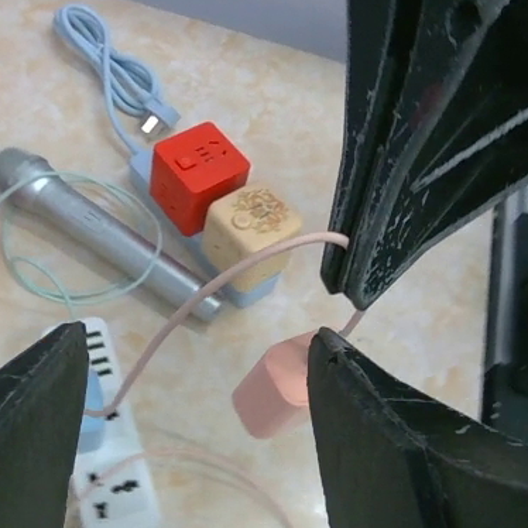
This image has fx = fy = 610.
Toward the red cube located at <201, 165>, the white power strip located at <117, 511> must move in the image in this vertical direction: up.
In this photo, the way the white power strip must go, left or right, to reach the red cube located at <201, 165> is right.
